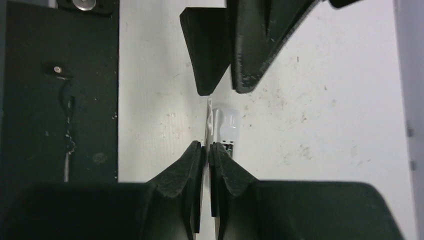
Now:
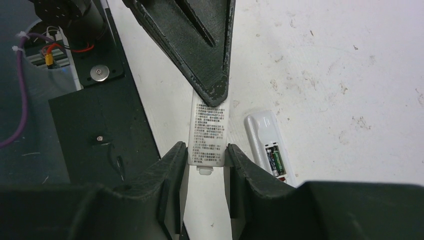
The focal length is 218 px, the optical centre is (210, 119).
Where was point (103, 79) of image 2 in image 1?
[85, 9]
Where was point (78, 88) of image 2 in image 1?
[51, 4]
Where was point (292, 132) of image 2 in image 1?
[249, 138]
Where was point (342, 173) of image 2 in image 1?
hidden
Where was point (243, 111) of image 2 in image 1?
[215, 102]
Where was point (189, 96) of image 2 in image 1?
[169, 67]
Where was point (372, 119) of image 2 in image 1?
[315, 152]
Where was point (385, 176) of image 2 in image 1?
hidden
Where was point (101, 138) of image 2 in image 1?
[59, 69]
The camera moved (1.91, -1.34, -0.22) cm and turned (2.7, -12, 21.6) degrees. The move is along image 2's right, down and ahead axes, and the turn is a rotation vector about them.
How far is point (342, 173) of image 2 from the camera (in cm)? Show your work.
Match in image 1: hidden, so can't triangulate
Estimated depth ≈ 36.3 cm
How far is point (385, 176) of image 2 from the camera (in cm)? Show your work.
Match in image 1: hidden, so can't triangulate
Estimated depth ≈ 36.9 cm
